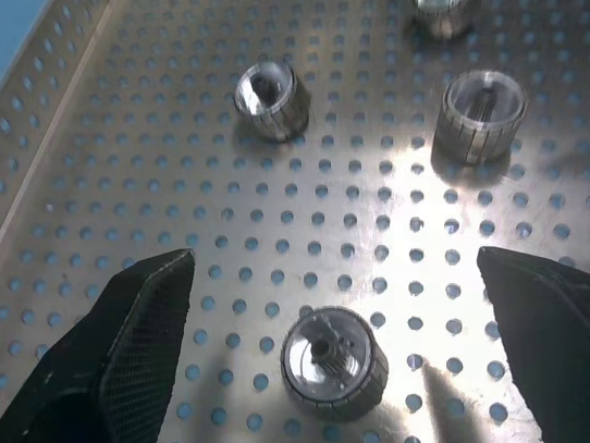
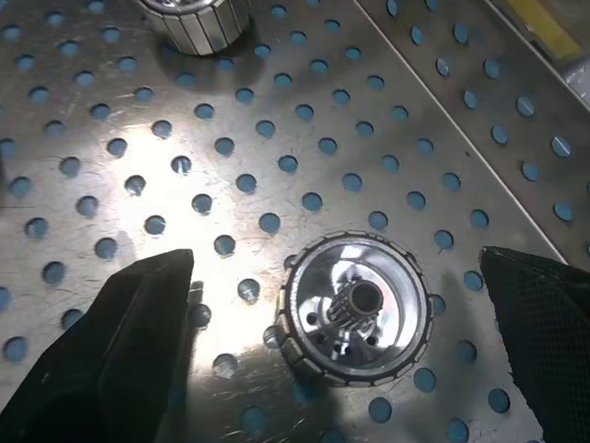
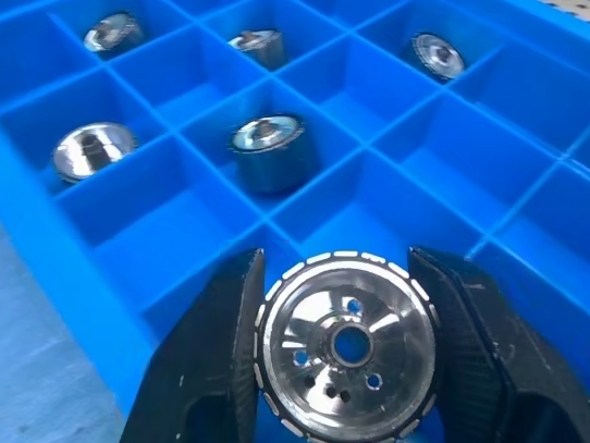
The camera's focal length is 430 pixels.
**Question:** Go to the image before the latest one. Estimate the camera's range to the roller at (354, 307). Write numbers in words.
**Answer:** Ten centimetres.

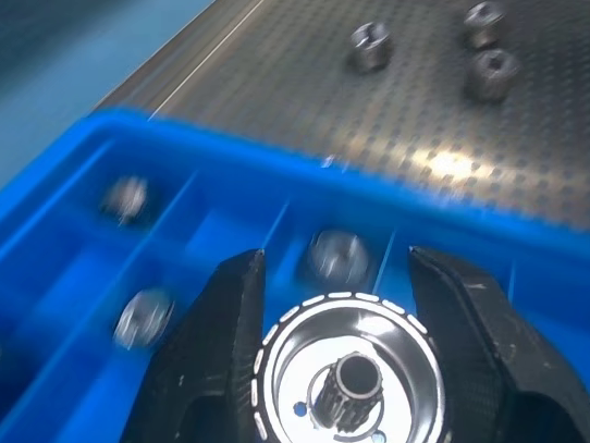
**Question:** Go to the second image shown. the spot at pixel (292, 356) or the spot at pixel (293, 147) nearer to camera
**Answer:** The spot at pixel (292, 356).

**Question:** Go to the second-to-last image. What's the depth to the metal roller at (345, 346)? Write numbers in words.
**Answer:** Nine centimetres.

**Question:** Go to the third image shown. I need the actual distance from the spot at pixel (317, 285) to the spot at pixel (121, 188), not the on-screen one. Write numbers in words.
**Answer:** Eleven centimetres.

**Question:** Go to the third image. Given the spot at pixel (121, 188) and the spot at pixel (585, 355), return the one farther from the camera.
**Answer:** The spot at pixel (121, 188).

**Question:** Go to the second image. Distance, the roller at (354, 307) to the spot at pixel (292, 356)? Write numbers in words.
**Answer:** Two centimetres.

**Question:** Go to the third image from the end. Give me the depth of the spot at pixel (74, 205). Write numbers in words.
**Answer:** Twelve centimetres.

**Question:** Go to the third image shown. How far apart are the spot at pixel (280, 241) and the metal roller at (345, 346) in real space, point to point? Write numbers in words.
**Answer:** Seven centimetres.

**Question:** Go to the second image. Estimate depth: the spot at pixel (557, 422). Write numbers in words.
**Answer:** Seven centimetres.

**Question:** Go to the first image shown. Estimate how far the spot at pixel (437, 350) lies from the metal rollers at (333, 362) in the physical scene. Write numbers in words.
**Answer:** Four centimetres.

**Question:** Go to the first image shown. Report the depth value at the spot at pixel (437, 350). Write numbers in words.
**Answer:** Sixteen centimetres.

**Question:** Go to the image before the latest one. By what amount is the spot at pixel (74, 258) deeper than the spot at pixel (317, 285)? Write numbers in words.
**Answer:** Two centimetres.

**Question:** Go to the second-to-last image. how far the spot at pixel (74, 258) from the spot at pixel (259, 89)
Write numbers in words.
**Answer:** Eleven centimetres.

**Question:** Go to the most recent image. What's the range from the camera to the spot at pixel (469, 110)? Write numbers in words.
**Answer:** Thirty-four centimetres.

